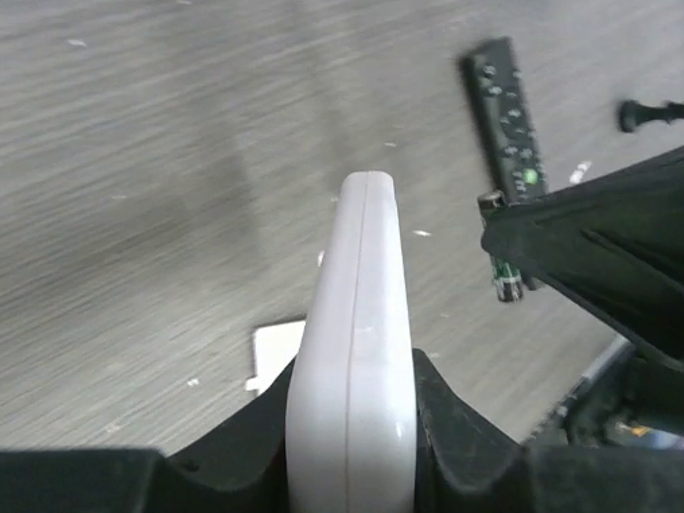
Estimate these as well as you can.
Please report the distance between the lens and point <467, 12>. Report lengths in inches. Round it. around 13 in
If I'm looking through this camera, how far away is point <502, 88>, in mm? around 330 mm
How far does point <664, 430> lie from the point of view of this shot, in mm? around 441 mm
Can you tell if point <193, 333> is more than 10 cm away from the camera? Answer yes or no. yes
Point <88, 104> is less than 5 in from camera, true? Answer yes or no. no
